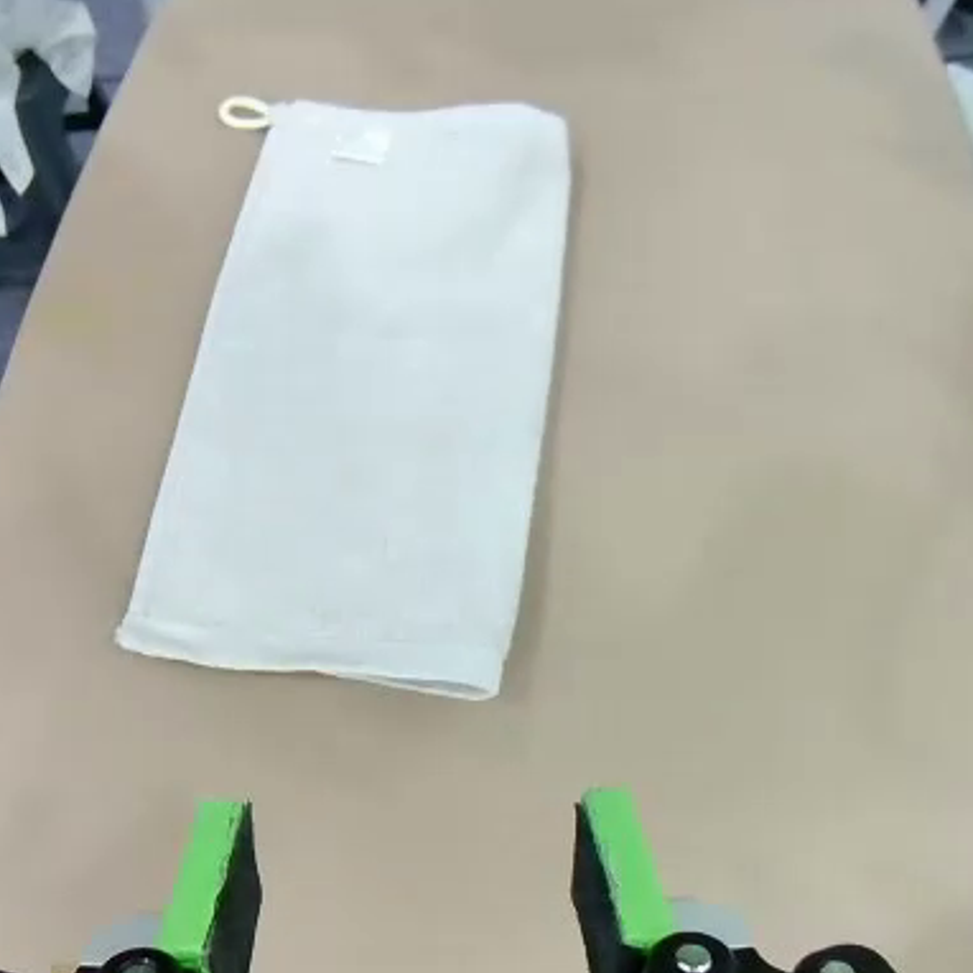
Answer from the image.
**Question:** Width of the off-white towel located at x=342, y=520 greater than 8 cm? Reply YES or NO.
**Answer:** YES.

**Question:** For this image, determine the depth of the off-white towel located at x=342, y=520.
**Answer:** About 43.1 cm.

